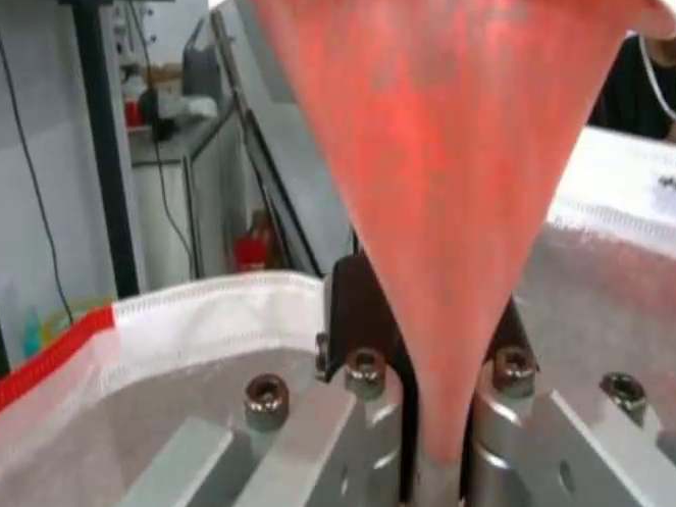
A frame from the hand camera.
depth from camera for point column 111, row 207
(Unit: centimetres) 124.8
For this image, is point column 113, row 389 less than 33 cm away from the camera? Yes
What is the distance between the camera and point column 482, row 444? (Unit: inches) 3.8
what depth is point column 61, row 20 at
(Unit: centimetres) 109.2
